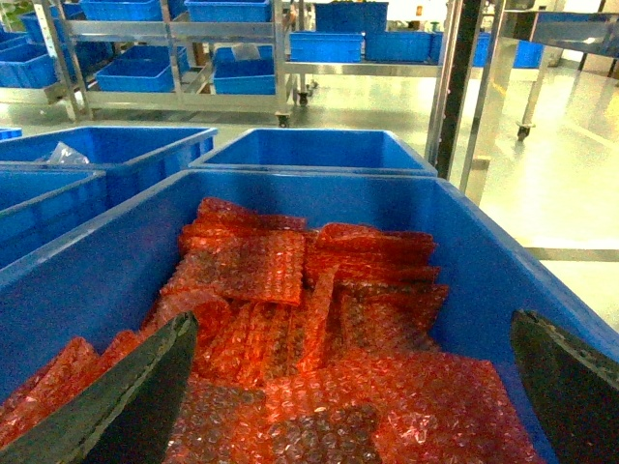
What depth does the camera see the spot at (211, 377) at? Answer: 27.6 cm
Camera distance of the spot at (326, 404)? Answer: 24.7 cm
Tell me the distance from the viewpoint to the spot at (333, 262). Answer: 43.0 cm
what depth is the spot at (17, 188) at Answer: 52.9 cm
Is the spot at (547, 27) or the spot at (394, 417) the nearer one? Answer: the spot at (394, 417)
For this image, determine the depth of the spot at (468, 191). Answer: 82.1 cm
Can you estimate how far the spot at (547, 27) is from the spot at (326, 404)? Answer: 74.2 cm
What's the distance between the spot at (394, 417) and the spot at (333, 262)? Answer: 21.3 cm
